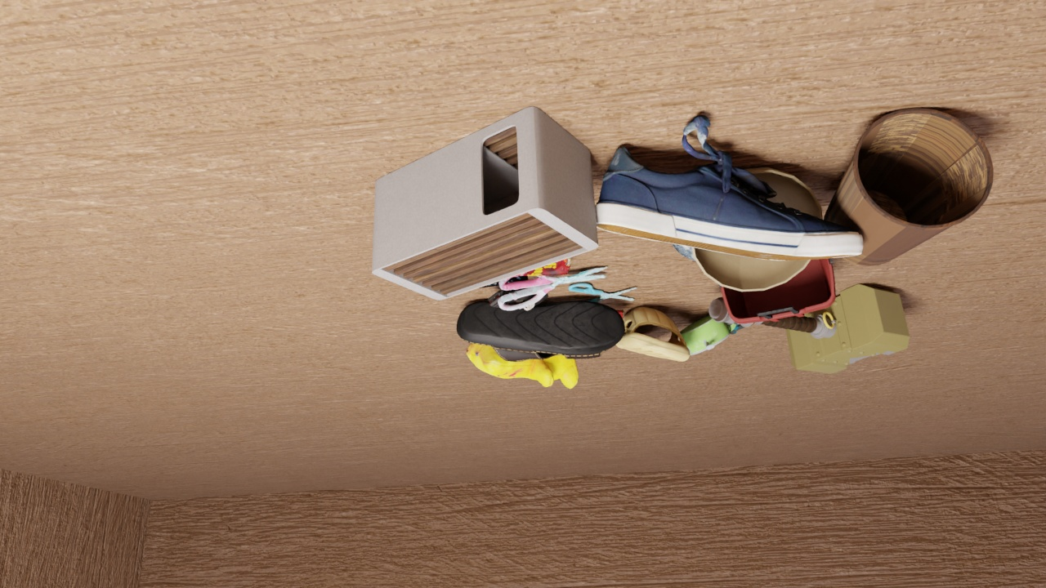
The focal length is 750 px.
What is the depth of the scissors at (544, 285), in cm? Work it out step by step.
Edges: (503, 291), (605, 276)
Actual size parallel to the image plane ≈ 15.4 cm
Size in the image = √((605 − 503)² + (291 − 276)²) = 103 px
Depth = focal length × actual size ÷ size in the image = 750 × 15.4 ÷ 103 = 112.1 cm
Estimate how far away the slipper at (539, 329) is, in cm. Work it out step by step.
Edges: (455, 329), (624, 329)
Actual size parallel to the image plane ≈ 27.0 cm
Size in the image = 624 − 455 = 169 px
Depth = focal length × actual size ÷ size in the image = 750 × 27.0 ÷ 169 = 119.8 cm
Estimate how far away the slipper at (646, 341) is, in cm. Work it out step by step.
Edges: (618, 342), (689, 357)
Actual size parallel to the image plane ≈ 12.3 cm
Size in the image = √((689 − 618)² + (357 − 342)²) = 73 px
Depth = focal length × actual size ÷ size in the image = 750 × 12.3 ÷ 73 = 126.4 cm
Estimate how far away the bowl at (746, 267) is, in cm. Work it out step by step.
Edges: (804, 183), (720, 287)
Actual size parallel to the image plane ≈ 15.9 cm
Size in the image = √((804 − 720)² + (287 − 183)²) = 134 px
Depth = focal length × actual size ÷ size in the image = 750 × 15.9 ÷ 134 = 89.0 cm
